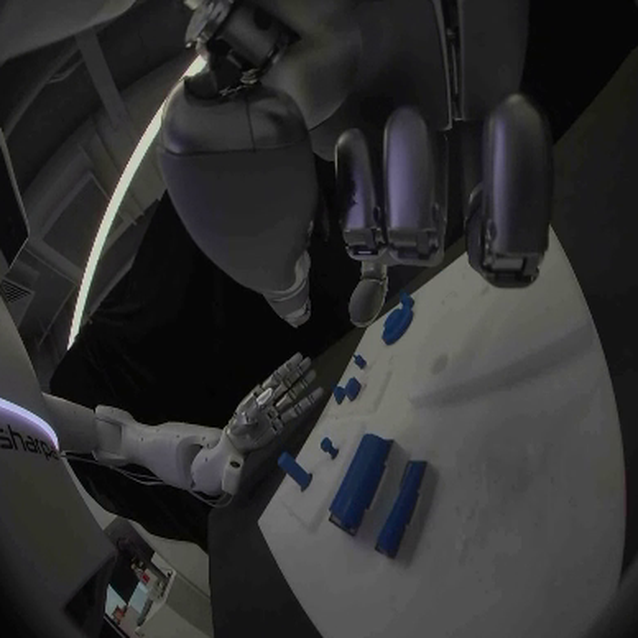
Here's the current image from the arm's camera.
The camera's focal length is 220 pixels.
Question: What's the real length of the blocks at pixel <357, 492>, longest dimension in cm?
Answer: 6.2 cm.

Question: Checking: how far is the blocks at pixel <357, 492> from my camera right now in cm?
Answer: 13.3 cm.

